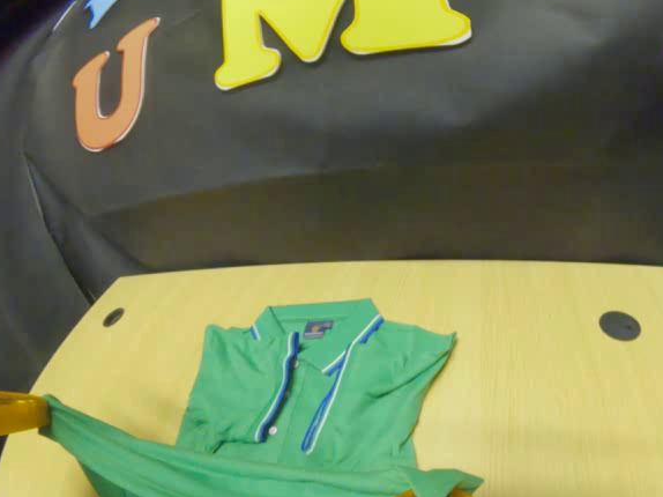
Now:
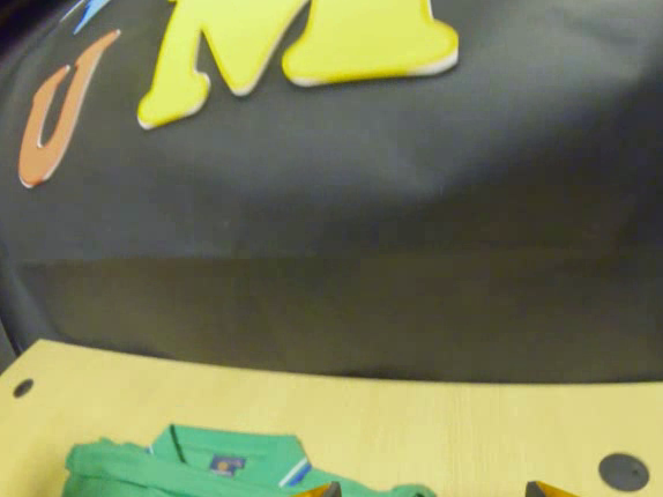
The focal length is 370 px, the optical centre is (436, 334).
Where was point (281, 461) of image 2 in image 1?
[360, 320]
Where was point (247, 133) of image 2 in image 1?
[317, 88]
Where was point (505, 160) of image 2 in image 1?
[512, 99]
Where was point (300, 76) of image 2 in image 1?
[358, 49]
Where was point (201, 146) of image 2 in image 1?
[280, 99]
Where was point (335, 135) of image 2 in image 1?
[389, 88]
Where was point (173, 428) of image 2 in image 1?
[271, 308]
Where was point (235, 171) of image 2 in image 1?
[313, 115]
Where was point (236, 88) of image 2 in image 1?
[305, 58]
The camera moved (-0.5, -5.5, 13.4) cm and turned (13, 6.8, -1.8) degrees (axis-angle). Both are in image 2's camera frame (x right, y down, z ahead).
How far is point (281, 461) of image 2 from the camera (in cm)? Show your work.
Same point in image 1: (360, 320)
Lens distortion: too large to triangulate
Depth: about 29.3 cm
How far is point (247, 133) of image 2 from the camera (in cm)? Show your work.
Same point in image 1: (317, 88)
Lens distortion: too large to triangulate
Depth: about 25.3 cm
